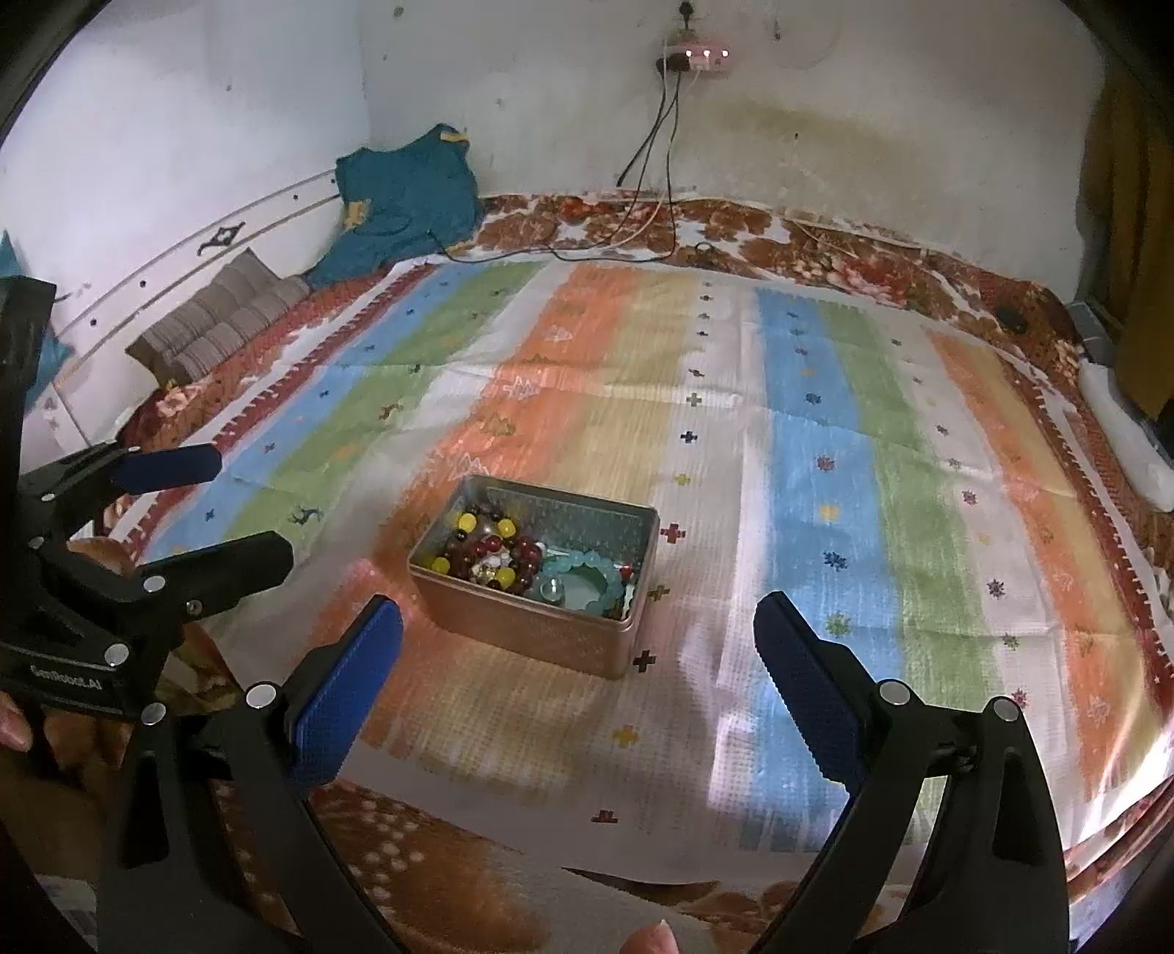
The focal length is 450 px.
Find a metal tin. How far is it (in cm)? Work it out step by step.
Location: (572, 521)
Endpoints: (510, 649), (550, 488)
Apparent size = √((550 − 510)² + (649 − 488)²) = 166 px
Physical size ≈ 11.2 cm
Depth = focal length × physical size ÷ apparent size = 450 × 11.2 ÷ 166 = 30.4 cm
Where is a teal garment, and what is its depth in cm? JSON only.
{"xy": [417, 190], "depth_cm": 93.1}
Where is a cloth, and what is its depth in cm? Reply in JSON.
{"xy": [850, 455], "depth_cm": 40.4}
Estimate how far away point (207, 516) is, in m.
0.361
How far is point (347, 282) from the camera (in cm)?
81.1
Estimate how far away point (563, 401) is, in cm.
48.1
